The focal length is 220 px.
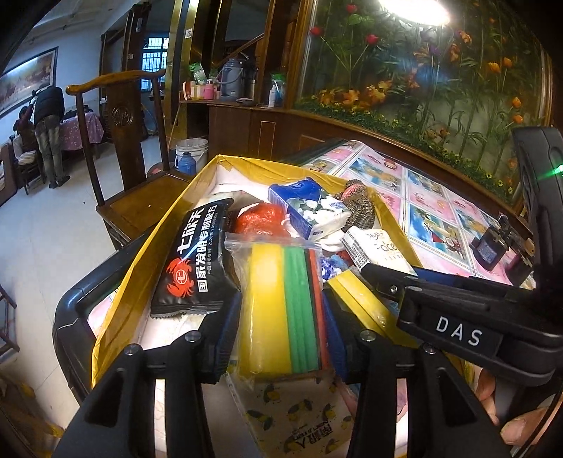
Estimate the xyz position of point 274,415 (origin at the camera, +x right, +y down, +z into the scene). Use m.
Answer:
(-0.003, 0.089, 0.081)

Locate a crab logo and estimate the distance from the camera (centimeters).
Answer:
(181,276), 13.3 centimeters

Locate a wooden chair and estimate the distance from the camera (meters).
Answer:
(140, 197), 0.730 meters

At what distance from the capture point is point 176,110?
1.663 meters

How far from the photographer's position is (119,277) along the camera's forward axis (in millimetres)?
160

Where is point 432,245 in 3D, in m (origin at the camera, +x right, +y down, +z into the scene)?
(0.241, 0.013, 0.282)

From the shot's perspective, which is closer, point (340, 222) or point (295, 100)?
point (340, 222)

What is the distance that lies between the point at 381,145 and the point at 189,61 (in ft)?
5.796

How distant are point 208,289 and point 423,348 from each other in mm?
118

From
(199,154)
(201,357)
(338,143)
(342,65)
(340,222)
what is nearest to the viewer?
(201,357)

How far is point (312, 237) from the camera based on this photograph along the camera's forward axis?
0.197 meters

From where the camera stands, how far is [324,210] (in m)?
0.203

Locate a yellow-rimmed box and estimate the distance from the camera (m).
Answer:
(140,282), 0.120 m

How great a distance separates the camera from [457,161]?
97.2 centimetres

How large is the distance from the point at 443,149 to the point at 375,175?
3.469ft

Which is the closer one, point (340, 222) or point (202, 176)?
point (340, 222)

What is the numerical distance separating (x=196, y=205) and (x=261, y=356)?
18.2cm

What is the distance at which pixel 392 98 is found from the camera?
1.014m

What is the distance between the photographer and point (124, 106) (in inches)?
22.50

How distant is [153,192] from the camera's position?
76.4cm
